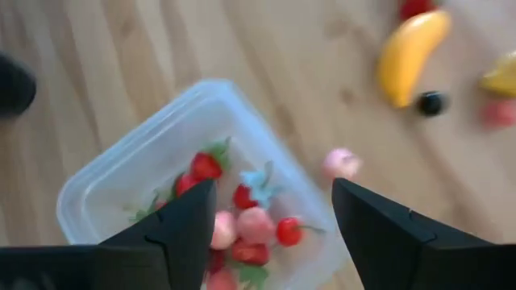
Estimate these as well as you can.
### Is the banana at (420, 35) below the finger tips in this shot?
no

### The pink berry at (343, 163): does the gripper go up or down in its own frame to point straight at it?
down

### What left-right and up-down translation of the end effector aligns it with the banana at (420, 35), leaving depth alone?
right 13.8 cm; up 6.5 cm

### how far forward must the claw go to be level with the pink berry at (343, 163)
about 11.1 cm

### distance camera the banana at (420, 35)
about 23.7 cm

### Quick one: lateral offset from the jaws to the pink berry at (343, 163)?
right 6.3 cm

